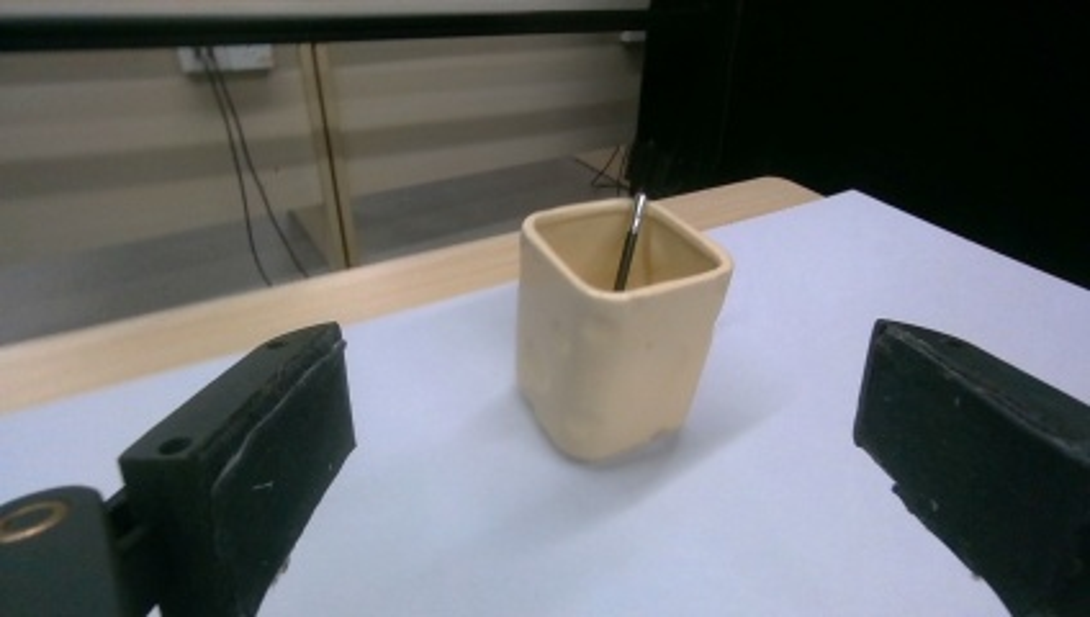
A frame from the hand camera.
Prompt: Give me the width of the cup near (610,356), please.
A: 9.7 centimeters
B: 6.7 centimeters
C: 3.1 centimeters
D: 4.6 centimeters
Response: A

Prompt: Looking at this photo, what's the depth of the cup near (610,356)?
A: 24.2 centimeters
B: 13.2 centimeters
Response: A

